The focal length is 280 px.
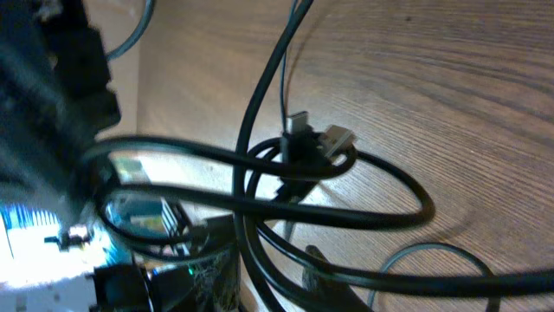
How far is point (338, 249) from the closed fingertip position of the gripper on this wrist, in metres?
0.161

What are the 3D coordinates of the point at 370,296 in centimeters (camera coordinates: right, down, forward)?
(7.5, 11.0, 21.7)

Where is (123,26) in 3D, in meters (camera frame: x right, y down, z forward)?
(-0.382, -0.325, 0.705)

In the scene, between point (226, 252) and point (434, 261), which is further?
point (434, 261)

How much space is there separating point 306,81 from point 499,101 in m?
0.148

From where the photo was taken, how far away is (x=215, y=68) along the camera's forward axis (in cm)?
40.3

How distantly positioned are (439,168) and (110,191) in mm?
175

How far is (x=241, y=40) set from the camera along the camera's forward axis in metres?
0.346

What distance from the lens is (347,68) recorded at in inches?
8.77

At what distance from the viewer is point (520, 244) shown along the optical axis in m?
0.143

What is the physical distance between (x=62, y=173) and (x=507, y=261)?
20.0 cm

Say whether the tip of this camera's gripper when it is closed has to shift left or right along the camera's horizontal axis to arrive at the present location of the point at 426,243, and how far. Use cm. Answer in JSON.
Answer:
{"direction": "right", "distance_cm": 9.8}

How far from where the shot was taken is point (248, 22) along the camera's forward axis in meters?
0.332

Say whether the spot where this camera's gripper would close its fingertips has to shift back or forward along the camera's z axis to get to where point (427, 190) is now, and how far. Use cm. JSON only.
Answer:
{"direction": "forward", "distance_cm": 8.4}

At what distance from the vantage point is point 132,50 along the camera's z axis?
0.745 metres

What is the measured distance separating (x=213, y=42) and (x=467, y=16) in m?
0.327

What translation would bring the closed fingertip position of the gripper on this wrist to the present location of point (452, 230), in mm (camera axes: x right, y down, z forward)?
(107, 10, 73)

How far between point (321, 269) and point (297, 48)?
0.770 feet

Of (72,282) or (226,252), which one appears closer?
(226,252)

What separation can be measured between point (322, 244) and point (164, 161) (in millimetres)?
471

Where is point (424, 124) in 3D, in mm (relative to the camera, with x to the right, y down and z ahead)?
(95, -19, 178)

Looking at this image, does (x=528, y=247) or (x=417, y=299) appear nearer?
(x=528, y=247)

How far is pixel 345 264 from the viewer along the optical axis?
234mm

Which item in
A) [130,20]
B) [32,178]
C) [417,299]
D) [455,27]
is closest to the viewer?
[32,178]

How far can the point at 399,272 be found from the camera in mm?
196

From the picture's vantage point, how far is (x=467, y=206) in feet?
0.529

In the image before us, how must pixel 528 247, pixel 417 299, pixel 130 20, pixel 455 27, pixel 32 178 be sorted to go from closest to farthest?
pixel 32 178 < pixel 528 247 < pixel 455 27 < pixel 417 299 < pixel 130 20
